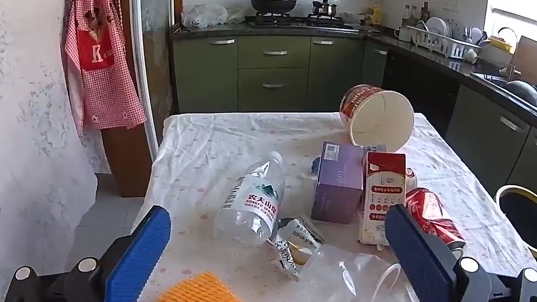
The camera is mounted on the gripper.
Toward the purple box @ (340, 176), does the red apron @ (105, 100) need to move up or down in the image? Down
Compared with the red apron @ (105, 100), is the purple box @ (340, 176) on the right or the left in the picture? Right
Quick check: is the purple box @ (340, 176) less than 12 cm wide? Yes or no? Yes
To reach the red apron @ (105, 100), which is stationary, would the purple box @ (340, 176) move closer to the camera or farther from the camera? Farther
